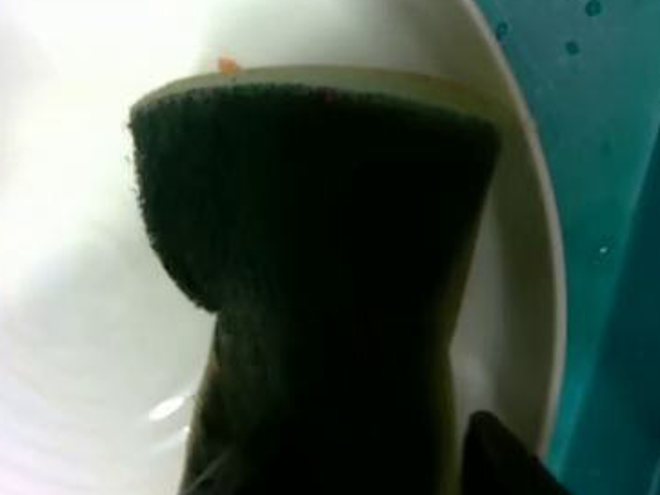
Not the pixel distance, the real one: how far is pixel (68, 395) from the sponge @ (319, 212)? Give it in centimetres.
7.8
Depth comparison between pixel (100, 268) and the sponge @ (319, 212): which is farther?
pixel (100, 268)
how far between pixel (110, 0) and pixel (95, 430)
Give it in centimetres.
8.8
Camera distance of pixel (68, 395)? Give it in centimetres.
13.2
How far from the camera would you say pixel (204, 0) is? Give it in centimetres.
10.9
